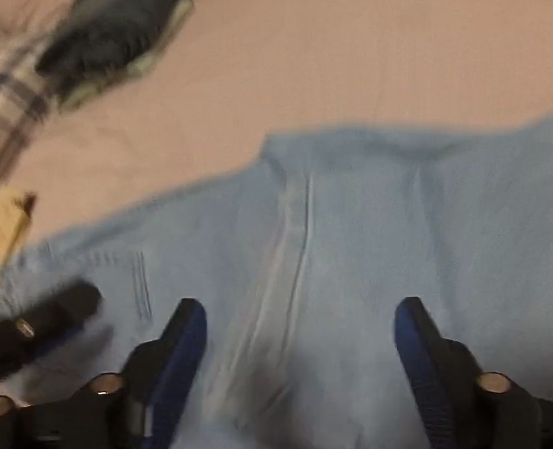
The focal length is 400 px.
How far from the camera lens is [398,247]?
0.19 meters

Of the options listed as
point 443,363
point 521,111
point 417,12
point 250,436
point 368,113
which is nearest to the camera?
point 443,363

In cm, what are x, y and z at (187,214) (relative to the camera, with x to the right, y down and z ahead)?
(-6.1, -0.7, 27.0)

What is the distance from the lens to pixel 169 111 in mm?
396

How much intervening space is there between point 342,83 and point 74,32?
0.41 metres

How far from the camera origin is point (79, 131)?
495 mm

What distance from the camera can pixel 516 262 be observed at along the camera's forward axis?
0.506 feet

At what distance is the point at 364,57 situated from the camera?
0.955 feet

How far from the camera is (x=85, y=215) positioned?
371 mm

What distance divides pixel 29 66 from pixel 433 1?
0.66m

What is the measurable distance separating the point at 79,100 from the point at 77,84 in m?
0.03

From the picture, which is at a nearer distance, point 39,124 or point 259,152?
point 259,152

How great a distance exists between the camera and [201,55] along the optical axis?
1.428 feet

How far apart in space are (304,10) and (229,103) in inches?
5.58

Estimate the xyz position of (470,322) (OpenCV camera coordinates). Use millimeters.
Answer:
(81, 43, 153)

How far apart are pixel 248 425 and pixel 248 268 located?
8.7 cm

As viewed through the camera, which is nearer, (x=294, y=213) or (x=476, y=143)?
(x=476, y=143)

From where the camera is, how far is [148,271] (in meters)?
0.26

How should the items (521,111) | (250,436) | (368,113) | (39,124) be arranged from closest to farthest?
(250,436), (521,111), (368,113), (39,124)

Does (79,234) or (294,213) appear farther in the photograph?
(79,234)

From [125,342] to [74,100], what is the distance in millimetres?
469

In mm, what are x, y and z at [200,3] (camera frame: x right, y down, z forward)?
(-123, -339, 550)

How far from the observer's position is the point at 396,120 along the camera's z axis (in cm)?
24.2
